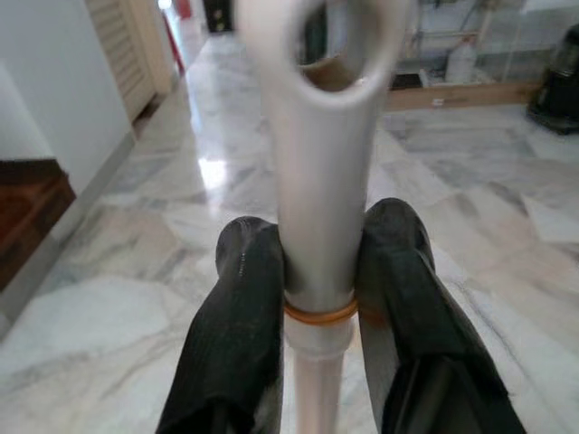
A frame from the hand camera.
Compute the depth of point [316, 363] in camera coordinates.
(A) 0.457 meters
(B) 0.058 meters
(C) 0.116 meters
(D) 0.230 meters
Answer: (C)
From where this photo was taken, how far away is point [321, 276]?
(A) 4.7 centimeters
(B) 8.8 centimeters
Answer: (B)
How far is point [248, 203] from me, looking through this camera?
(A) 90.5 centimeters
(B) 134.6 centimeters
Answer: (B)
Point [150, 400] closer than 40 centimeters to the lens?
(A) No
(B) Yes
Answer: (A)
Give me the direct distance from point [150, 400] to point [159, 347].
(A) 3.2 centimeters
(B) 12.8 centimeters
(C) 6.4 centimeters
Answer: (B)
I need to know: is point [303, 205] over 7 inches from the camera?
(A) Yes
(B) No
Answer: (B)
